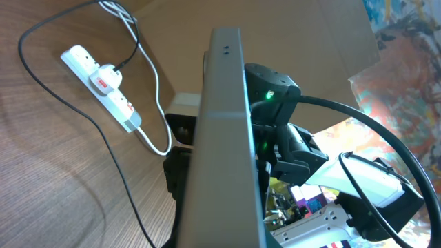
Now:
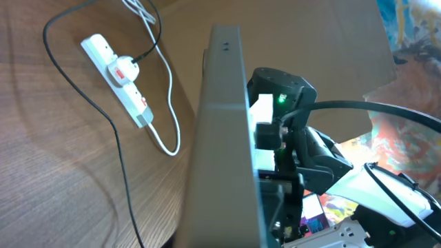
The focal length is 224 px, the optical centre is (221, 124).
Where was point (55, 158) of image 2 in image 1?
[46, 174]
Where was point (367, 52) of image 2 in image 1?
[349, 36]
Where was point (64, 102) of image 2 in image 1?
[49, 118]
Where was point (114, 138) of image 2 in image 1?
[104, 146]
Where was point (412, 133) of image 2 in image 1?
[403, 108]
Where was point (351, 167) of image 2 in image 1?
[326, 158]
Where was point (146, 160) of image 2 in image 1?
[137, 164]
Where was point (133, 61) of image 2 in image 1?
[115, 69]
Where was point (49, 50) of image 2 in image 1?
[29, 69]
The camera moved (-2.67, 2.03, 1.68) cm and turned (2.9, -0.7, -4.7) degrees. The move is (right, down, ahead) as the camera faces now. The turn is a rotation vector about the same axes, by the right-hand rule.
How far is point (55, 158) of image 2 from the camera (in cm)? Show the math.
Same point in image 1: (46, 174)
Lens distortion: small
Corrected for the turn = (46, 174) rotated by (-2.9, 0.7, 4.7) degrees = (45, 171)
Parallax in y = 171 - 158 = 13 px
Pixels from centre = 171 - 124 = 47 px
Depth = (focal length × move down - pixels from centre × move ahead) / parallax = (224 × 2.03 - 47 × 1.68) / 13 = (454.72 - 78.96) / 13 = 375.76 / 13 = 28.9 cm
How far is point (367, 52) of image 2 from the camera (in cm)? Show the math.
Same point in image 1: (349, 36)
Lens distortion: small
Corrected for the turn = (349, 36) rotated by (-2.9, 0.7, 4.7) degrees = (357, 59)
Parallax in x = 357 - 367 = -10 px
Pixels from centre = 357 - 221 = 136 px
Depth = (focal length × move right - pixels from centre × move ahead) / parallax = (224 × (-2.67) - 136 × 1.68) / (-10) = (-598.08 - 228.48) / (-10) = -826.56 / (-10) = 82.7 cm
